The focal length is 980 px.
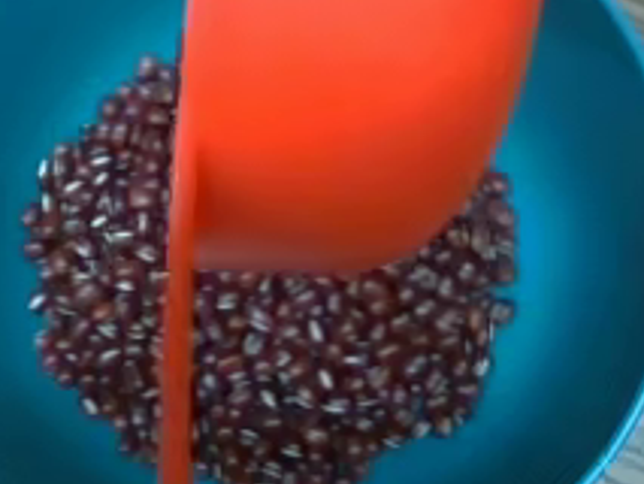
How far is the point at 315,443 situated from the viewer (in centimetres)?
24.5

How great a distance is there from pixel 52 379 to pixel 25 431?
21 millimetres

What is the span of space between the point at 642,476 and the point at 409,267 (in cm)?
9.7

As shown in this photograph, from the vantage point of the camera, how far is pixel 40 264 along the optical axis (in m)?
0.248

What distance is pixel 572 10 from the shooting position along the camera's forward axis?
215mm

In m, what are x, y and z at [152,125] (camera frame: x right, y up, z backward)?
(-0.046, 0.031, -0.259)

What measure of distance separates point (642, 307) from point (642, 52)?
5.0 cm

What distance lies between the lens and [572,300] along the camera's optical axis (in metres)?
0.238

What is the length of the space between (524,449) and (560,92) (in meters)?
0.081

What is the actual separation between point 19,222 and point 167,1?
70 millimetres

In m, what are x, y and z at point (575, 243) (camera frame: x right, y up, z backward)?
(0.059, 0.000, -0.239)

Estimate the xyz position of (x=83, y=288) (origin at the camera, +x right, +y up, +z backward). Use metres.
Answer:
(-0.061, -0.012, -0.245)

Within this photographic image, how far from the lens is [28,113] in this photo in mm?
246

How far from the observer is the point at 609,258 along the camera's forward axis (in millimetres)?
224

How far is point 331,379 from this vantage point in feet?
0.807

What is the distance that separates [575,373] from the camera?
0.738ft

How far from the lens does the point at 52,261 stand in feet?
0.813

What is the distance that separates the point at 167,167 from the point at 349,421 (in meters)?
0.080
